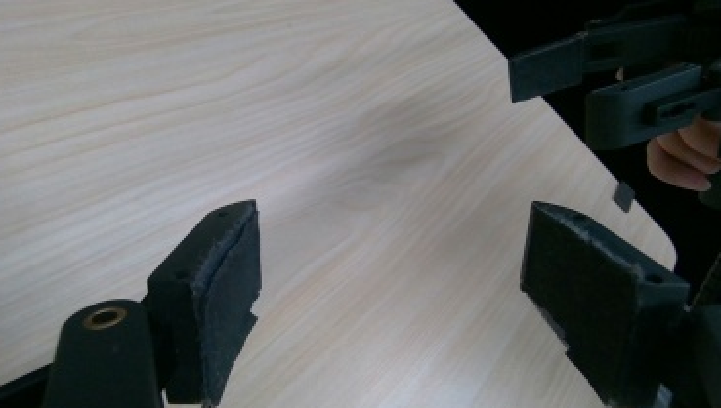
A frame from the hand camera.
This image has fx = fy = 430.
The spot at [319, 243] or the spot at [290, 14]: which one is farther away from the camera?
the spot at [290, 14]

How much distance lies between the spot at [290, 14] and the spot at [499, 149], point to point, in cm? No need to be exact.
22 cm

What depth would a depth sensor at the camera report for the spot at [518, 168], in cm? No need to be exact.
39 cm

how far apart the spot at [6, 141] and the spot at [319, 243]
(Unit: cm) No need to be exact.
17 cm

Is the spot at [499, 149] less than 60 cm from the camera? Yes or no?
yes

How far back from the lens is the spot at [6, 141], in cm? No need to be exact.
20 cm

At what distance from the camera does the spot at [421, 301] appear, in cm? No need to be exact.
27 cm

